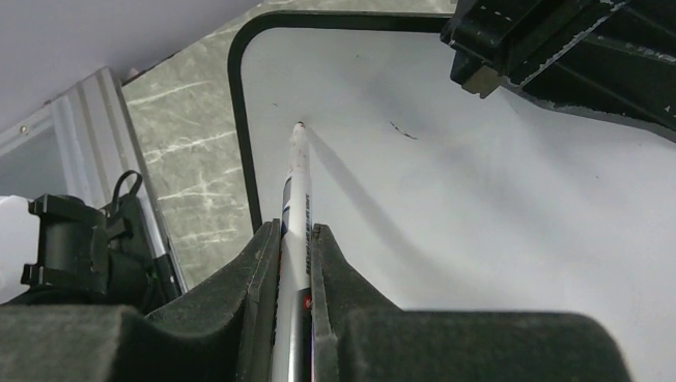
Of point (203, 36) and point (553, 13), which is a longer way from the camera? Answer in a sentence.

Depth comparison of point (203, 36) and point (553, 13): the farther is point (203, 36).

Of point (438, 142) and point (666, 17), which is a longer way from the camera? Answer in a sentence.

Depth comparison of point (438, 142) and point (666, 17): the farther is point (438, 142).

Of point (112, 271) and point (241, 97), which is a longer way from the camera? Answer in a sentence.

Depth comparison of point (112, 271) and point (241, 97): the farther is point (112, 271).

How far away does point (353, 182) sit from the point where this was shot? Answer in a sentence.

The camera's distance to point (353, 182) comes out to 18.6 cm.

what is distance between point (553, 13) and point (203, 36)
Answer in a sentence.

The distance from point (553, 13) to point (203, 36) is 55.8 cm.

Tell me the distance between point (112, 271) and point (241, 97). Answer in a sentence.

Taking depth into account, point (112, 271) and point (241, 97) are 25.1 cm apart.

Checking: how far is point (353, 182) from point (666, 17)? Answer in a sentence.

Measured point to point, point (353, 182) and point (666, 17) are 11.3 cm apart.

